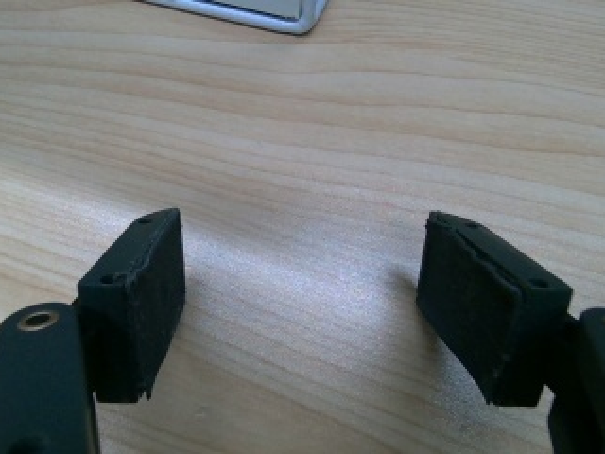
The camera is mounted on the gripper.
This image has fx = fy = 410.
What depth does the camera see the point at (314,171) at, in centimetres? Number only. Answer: 13
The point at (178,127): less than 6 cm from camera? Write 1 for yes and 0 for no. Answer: 0
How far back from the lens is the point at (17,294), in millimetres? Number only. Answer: 104
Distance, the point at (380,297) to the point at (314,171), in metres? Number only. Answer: 0.04
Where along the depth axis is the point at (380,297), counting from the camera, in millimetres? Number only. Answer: 112
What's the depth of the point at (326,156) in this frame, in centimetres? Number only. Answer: 13
